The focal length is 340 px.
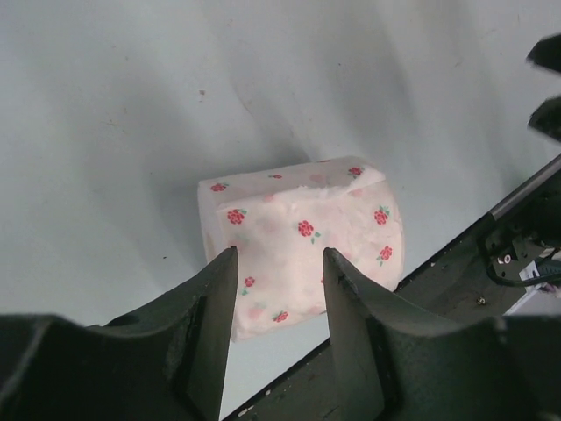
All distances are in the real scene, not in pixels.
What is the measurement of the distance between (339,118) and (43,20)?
231 mm

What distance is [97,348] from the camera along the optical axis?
0.044 meters

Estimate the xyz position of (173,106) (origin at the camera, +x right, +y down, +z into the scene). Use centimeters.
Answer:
(-8.4, -8.1, 26.1)

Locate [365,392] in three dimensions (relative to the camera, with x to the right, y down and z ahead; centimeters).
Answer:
(1.8, 4.0, 7.6)

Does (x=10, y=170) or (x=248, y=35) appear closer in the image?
(x=10, y=170)

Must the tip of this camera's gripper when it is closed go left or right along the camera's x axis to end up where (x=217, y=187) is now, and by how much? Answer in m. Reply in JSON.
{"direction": "left", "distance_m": 0.038}

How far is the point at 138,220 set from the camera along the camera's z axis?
259mm

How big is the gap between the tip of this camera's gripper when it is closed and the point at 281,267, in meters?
0.045

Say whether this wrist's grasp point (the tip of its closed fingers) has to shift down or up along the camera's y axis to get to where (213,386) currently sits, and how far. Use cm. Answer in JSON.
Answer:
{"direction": "down", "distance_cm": 3.2}

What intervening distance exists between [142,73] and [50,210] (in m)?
0.118

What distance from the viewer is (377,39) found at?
0.317 m

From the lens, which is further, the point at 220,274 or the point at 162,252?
the point at 162,252

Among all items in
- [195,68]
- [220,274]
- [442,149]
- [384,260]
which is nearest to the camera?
[220,274]

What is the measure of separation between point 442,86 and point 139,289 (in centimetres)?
34.4

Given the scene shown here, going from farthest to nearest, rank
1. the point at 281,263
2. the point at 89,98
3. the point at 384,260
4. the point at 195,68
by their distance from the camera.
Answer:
the point at 195,68 → the point at 89,98 → the point at 384,260 → the point at 281,263

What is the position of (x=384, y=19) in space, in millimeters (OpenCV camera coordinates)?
(94, -181, 318)

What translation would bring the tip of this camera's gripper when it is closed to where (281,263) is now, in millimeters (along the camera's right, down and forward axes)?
(1, 11, 43)

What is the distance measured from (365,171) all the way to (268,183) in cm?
6.7

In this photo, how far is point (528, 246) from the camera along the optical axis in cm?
40.1

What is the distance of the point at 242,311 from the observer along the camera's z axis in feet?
0.622

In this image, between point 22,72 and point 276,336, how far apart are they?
277 mm

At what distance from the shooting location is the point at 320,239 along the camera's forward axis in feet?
0.659

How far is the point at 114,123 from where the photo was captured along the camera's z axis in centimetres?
24.7

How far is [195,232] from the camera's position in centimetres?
27.5

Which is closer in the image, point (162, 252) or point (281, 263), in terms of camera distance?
point (281, 263)

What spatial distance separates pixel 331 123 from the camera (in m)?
0.309

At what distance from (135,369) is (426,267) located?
35.8 centimetres
